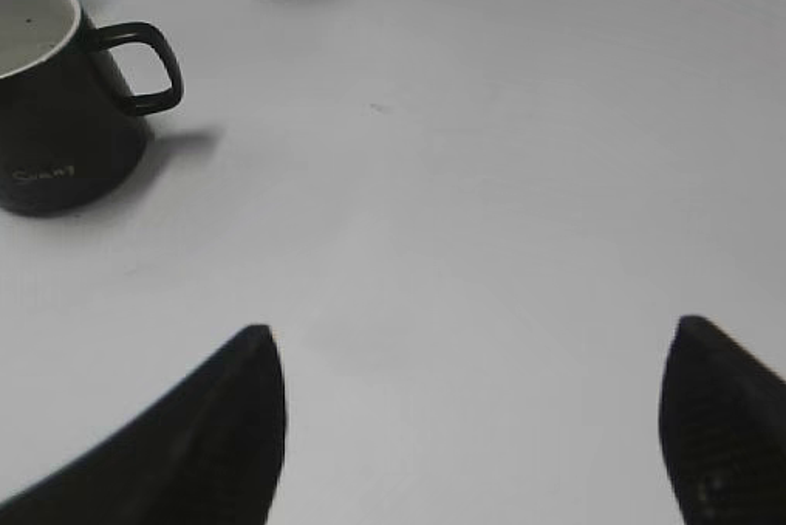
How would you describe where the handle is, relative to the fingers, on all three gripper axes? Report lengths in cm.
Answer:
17.8 cm to the left / 0.1 cm up / 28.3 cm forward
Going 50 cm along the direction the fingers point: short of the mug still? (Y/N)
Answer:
N
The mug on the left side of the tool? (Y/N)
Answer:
Y
